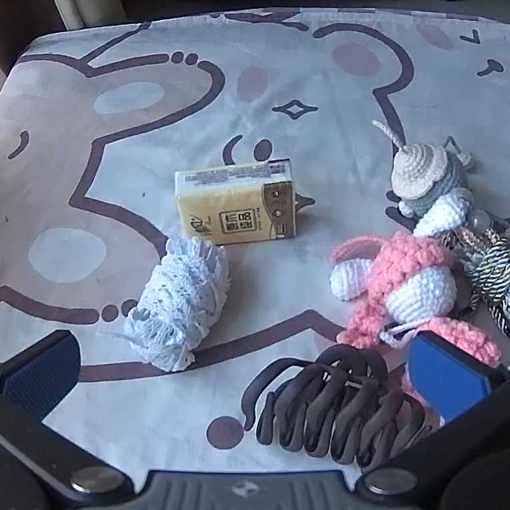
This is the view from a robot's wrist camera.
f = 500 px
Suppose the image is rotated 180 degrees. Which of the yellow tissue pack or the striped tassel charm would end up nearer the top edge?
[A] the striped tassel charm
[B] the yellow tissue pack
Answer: [A]
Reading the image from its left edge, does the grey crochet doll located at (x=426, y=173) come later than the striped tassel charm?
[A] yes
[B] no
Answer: [B]
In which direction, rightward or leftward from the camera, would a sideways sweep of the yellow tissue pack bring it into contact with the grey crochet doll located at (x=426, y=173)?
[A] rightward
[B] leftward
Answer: [A]
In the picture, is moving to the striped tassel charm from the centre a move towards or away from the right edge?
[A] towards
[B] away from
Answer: [A]
